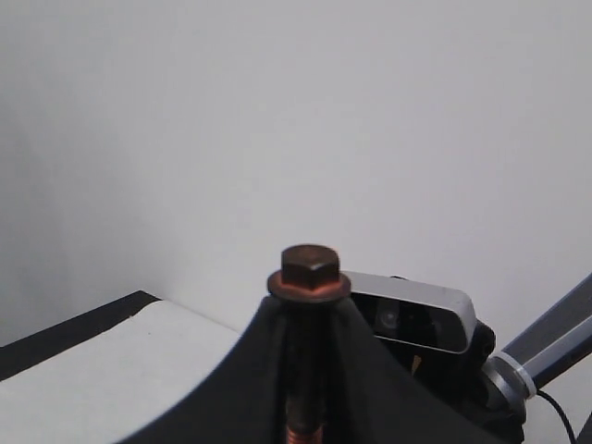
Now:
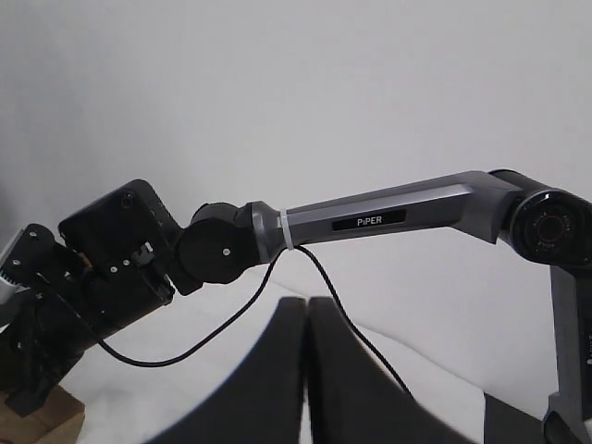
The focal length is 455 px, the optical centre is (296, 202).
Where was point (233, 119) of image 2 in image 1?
[187, 164]
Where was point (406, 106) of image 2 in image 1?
[362, 150]
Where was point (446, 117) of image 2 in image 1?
[401, 161]
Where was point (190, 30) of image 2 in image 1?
[139, 73]
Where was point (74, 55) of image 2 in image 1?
[17, 99]
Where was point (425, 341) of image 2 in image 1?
hidden
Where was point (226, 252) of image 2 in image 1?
moved
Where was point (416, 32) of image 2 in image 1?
[368, 78]
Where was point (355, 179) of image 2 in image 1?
[315, 224]
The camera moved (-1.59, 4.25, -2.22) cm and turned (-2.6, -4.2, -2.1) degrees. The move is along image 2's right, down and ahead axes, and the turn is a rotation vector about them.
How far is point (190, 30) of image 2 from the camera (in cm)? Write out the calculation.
Same point in image 1: (139, 73)
Lens distortion: small
Corrected for the turn = (139, 73) rotated by (2.6, 4.2, 2.1) degrees = (179, 48)
Shift in y = 48 - 30 = 18 px
Pixels from centre = 48 - 202 = -154 px
Depth = (focal length · move down - pixels from centre · move ahead) / shift = (455 · 4.25 - (-154) · (-2.22)) / 18 = (1933.75 - 341.88) / 18 = 1591.87 / 18 = 88.4 cm
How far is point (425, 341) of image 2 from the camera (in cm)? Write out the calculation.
Same point in image 1: hidden, so can't triangulate
Estimated depth ≈ 82.0 cm
